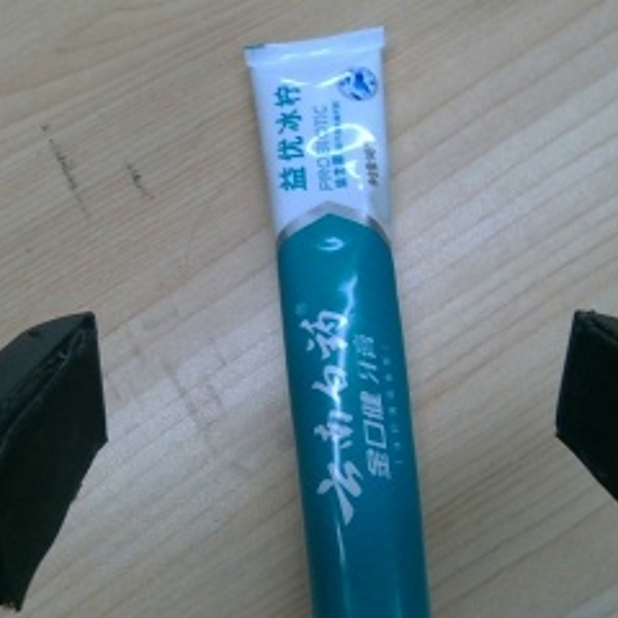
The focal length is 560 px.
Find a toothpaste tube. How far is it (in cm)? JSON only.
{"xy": [318, 81], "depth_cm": 17.6}
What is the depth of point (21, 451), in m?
0.070
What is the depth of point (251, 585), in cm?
16.2
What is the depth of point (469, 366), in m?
0.165
